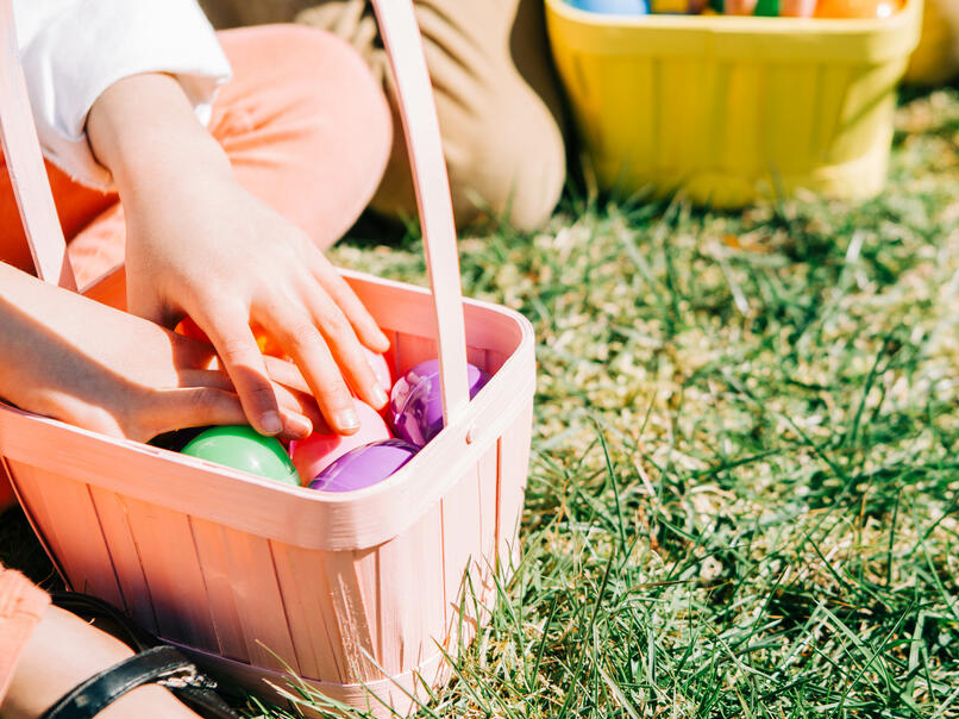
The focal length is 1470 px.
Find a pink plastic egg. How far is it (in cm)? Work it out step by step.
Position in the image: (337, 444)
Edge pixels: (295, 463), (382, 419)
Size in pixels = √((382 − 295)² + (463 − 419)²) = 97 px
True size ≈ 4.5 cm
Distance from the camera = focal length × true size / size in pixels = 1470 × 4.5 / 97 = 68.2 cm
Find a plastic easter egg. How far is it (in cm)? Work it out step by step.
Position in the image: (244, 452)
Edge pixels: (192, 441), (295, 467)
Size in pixels = √((295 − 192)² + (467 − 441)²) = 106 px
True size ≈ 4.7 cm
Distance from the camera = focal length × true size / size in pixels = 1470 × 4.7 / 106 = 65.2 cm
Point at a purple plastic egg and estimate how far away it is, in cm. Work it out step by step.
Position in the image: (364, 466)
Edge pixels: (308, 487), (417, 446)
Size in pixels = √((417 − 308)² + (487 − 446)²) = 116 px
True size ≈ 5.2 cm
Distance from the camera = focal length × true size / size in pixels = 1470 × 5.2 / 116 = 65.9 cm
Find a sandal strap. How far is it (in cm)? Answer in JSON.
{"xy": [92, 702], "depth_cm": 61.9}
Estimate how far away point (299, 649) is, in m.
0.660
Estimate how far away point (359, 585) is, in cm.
62.4
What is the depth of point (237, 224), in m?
0.662
